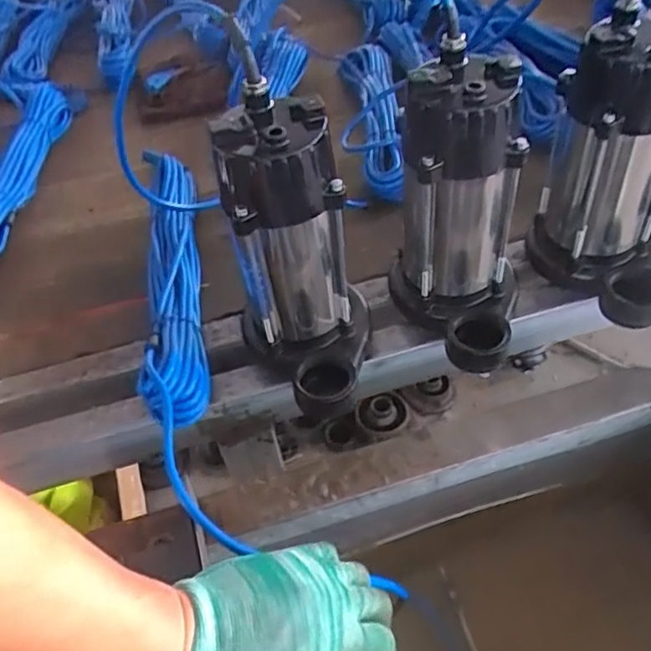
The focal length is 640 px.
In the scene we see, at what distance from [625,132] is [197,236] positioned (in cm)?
44.9

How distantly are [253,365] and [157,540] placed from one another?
0.181 m

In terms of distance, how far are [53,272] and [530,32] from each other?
70.3cm

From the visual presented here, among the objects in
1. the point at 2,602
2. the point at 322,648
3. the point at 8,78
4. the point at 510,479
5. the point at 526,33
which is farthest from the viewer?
the point at 8,78

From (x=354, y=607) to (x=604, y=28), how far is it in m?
0.462

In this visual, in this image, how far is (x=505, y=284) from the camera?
0.611 m

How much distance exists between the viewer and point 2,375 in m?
0.654

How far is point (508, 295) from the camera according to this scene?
611mm

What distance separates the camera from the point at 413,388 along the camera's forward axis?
4.459ft

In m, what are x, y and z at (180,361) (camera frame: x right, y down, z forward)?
(-0.133, 0.033, 0.583)

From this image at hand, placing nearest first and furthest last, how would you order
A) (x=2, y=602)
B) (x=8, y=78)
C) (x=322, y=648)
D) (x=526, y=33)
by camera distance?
(x=2, y=602) < (x=322, y=648) < (x=526, y=33) < (x=8, y=78)

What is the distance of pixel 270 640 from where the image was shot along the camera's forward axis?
357 mm

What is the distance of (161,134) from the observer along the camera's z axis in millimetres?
912

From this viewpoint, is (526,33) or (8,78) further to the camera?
(8,78)

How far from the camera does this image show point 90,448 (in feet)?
1.964

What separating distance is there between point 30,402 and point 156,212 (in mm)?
241

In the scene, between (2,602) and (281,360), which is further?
(281,360)

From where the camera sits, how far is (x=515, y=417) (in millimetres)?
551

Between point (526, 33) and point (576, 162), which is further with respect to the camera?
point (526, 33)

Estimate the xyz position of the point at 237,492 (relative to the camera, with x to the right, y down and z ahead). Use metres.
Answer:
(-0.074, 0.140, 0.536)

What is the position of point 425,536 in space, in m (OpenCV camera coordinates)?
(0.094, 0.199, 0.599)

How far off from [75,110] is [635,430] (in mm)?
864

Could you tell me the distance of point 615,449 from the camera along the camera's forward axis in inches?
22.95
